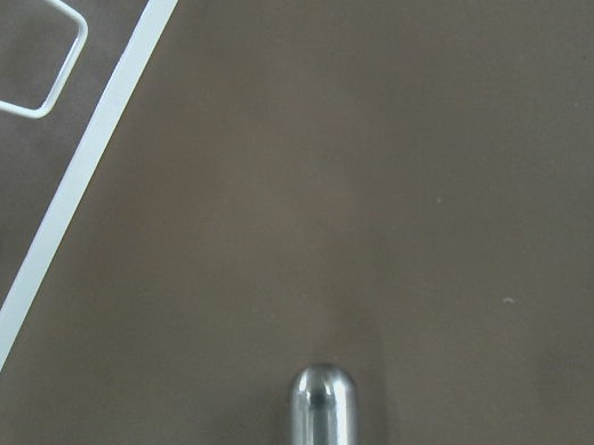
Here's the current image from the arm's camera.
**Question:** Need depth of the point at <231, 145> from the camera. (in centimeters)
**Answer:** 21.0

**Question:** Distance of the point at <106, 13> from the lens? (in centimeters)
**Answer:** 22.7

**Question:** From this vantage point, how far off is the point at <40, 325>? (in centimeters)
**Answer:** 22.3

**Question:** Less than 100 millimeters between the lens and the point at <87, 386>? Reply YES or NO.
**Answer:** NO

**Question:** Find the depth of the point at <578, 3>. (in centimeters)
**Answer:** 18.3

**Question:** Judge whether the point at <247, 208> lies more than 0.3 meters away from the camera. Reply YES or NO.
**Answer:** NO

